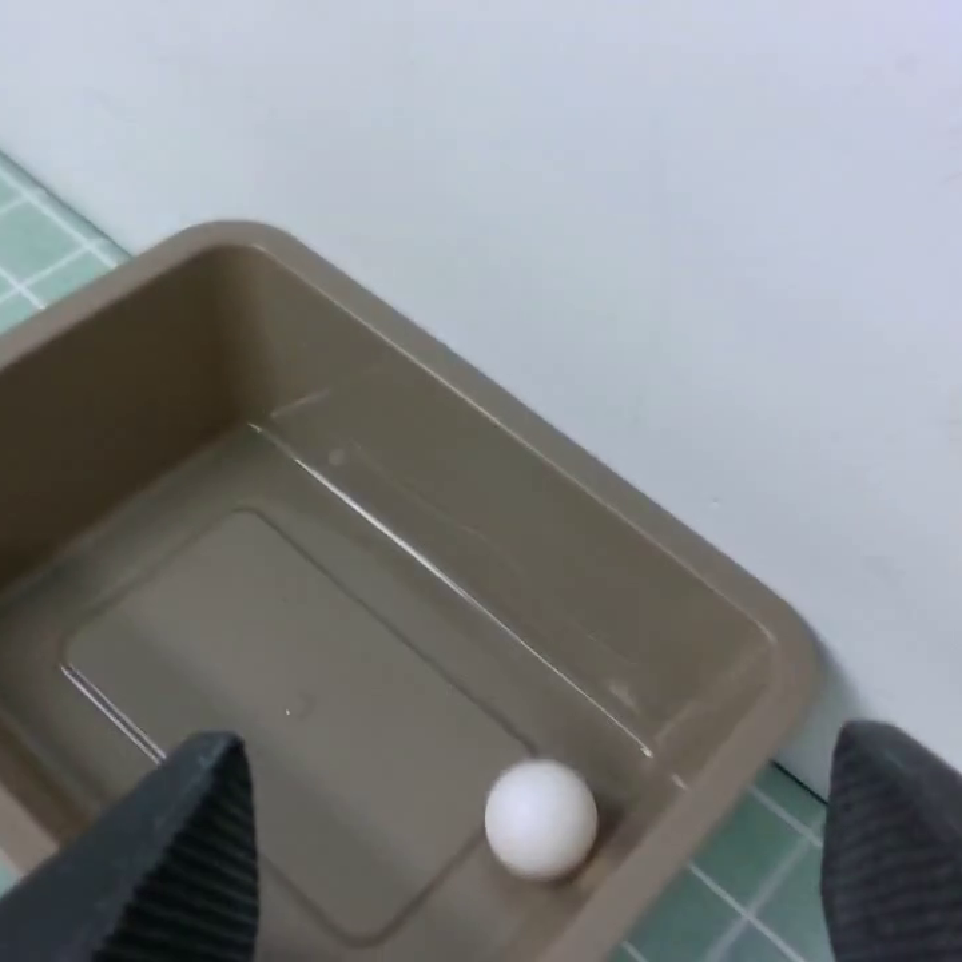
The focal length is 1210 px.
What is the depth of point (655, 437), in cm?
41.2
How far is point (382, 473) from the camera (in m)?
0.51
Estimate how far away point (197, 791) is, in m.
0.10
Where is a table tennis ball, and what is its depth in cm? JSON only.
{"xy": [540, 810], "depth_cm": 41.3}
